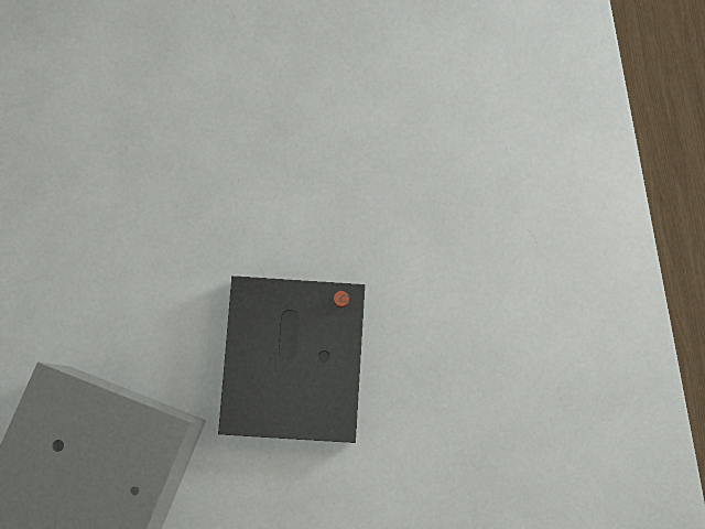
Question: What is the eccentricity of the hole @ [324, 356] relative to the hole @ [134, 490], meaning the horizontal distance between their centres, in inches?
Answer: about 4 in

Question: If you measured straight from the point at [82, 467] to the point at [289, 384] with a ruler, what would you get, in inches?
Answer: about 4 in

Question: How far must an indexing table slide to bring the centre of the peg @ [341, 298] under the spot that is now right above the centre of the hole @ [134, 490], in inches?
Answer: about 5 in

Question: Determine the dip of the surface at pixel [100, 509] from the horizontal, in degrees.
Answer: about 0 degrees

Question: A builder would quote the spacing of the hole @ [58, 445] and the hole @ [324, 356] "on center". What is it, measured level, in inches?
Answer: about 5 in

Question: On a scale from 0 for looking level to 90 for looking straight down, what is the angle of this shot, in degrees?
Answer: about 81 degrees

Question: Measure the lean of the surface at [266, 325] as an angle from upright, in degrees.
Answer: about 90 degrees

